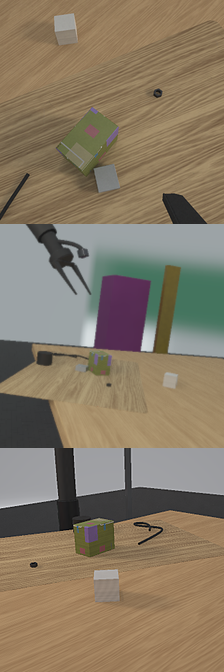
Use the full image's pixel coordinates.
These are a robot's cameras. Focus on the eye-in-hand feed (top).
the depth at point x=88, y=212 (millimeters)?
322 mm
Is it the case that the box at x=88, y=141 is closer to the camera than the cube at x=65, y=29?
Yes
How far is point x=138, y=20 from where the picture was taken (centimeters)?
45.8 cm
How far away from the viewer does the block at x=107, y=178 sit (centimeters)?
32.6 cm
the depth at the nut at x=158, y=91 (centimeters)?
39.4 cm
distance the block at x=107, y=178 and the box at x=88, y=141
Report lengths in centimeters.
6.7 cm
